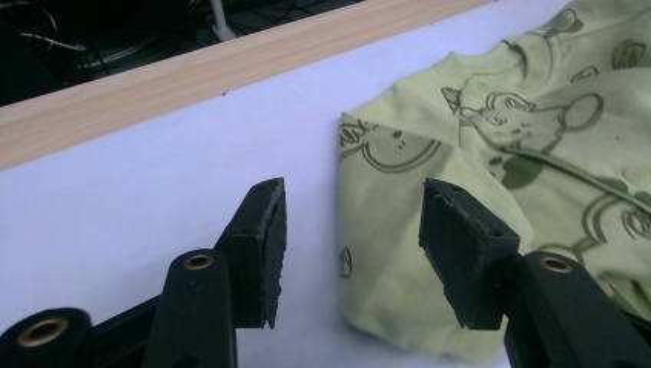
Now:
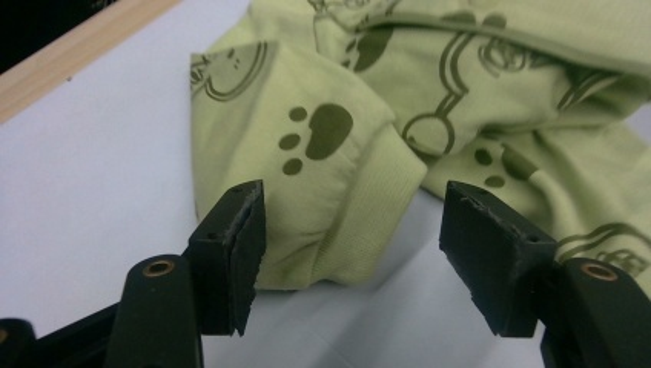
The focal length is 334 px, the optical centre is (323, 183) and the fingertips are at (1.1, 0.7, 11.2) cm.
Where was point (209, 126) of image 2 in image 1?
[366, 188]
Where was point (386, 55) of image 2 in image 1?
[535, 185]
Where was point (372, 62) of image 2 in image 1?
[520, 185]
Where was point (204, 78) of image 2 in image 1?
[361, 142]
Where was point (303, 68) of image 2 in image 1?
[470, 175]
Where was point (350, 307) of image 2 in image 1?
out of view
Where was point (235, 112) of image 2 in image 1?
[397, 187]
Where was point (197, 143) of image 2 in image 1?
[350, 200]
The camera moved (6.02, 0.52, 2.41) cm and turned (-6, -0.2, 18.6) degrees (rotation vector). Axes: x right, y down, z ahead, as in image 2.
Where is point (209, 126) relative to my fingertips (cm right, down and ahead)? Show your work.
In image 1: (366, 188)
Lens distortion: small
With the camera's turn undone = (366, 188) rotated by (6, 0.2, -18.6) degrees = (361, 139)
Parallax in x = 361 - 209 = 152 px
Pixels from centre = 361 - 323 = 38 px
Depth = (focal length * move right - pixels from centre * move ahead) / parallax = (334 * 6.02 - 38 * 2.41) / 152 = (2010.68 - 91.58) / 152 = 1919.1 / 152 = 12.6 cm
Right of the camera = (x - centre x) * depth / focal length = (209 - 323) * 12.6 / 334 = -4.3 cm
Down from the camera = (y - centre y) * depth / focal length = (126 - 183) * 12.6 / 334 = -2.2 cm
From the fingertips = (right, down, depth) - fingertips = (-4.3, -2.2, 12.6) - (1.1, 0.7, 11.2) = (-5.4, -2.9, 1.4) cm
If I closed now, would that point be between the fingertips? no
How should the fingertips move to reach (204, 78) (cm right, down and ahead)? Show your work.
In image 1: (361, 142)
Lens distortion: small
With the camera's turn undone = (361, 142) rotated by (6, 0.2, -18.6) degrees = (342, 96)
Parallax in x = 342 - 204 = 138 px
Pixels from centre = 342 - 323 = 19 px
Depth = (focal length * move right - pixels from centre * move ahead) / parallax = (334 * 6.02 - 19 * 2.41) / 138 = (2010.68 - 45.79) / 138 = 1964.89 / 138 = 14.2 cm
Right of the camera = (x - centre x) * depth / focal length = (204 - 323) * 14.2 / 334 = -5.1 cm
Down from the camera = (y - centre y) * depth / focal length = (78 - 183) * 14.2 / 334 = -4.5 cm
From the fingertips = (right, down, depth) - fingertips = (-5.1, -4.5, 14.2) - (1.1, 0.7, 11.2) = (-6.2, -5.2, 3.0) cm
If I closed now, would that point be between the fingertips? no
